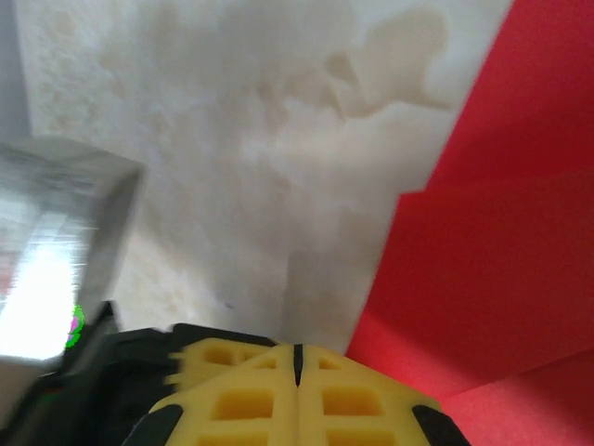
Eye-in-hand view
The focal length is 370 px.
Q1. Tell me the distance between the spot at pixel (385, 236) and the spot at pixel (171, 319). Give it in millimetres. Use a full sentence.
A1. The spot at pixel (171, 319) lies at a distance from the spot at pixel (385, 236) of about 172 millimetres.

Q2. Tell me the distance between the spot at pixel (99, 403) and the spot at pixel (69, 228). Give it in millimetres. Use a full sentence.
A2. The spot at pixel (69, 228) lies at a distance from the spot at pixel (99, 403) of about 55 millimetres.

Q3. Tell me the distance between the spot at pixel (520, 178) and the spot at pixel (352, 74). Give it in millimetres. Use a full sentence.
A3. The spot at pixel (352, 74) lies at a distance from the spot at pixel (520, 178) of about 58 millimetres.

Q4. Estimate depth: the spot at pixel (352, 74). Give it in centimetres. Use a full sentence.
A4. Relative to the camera, the spot at pixel (352, 74) sits at a depth of 11.3 centimetres.

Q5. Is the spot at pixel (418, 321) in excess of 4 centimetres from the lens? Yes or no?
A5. Yes.

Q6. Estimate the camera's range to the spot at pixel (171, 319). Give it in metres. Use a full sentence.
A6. The spot at pixel (171, 319) is at a depth of 0.234 metres.

